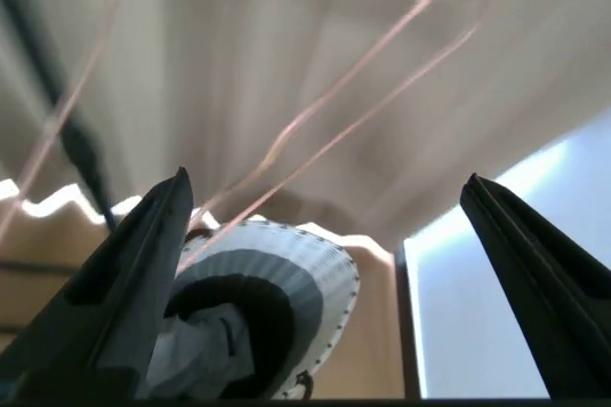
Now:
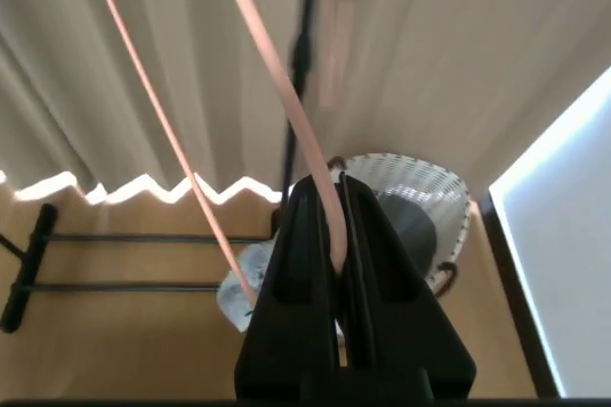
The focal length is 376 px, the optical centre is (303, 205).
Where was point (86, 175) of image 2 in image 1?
out of view
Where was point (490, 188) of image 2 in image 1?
[405, 242]
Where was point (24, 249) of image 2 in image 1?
out of view
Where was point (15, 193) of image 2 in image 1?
out of view
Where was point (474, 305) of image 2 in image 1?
[362, 371]
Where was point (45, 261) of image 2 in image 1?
out of view
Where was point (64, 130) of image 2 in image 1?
out of view
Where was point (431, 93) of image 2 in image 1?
[344, 146]
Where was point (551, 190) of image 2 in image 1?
[456, 268]
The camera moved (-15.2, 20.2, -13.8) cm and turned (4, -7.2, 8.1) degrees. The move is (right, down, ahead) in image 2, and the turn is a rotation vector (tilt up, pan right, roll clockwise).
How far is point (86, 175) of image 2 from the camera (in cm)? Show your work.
In image 1: out of view, so can't triangulate
Depth by eye ≈ 113.0 cm
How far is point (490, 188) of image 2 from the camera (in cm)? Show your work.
In image 1: (405, 242)
Lens distortion: small
Corrected for the turn = (405, 242) rotated by (-4, 7.2, -8.1) degrees = (465, 252)
Shift in y = 252 − 188 = 64 px
Pixels from centre = 252 − 205 = 47 px
Depth = (focal length × move down − pixels from centre × move ahead) / shift = (376 × 20.2 − 47 × (-13.8)) / 64 = (7595.2 − (-648.6)) / 64 = 8243.8 / 64 = 128.8 cm
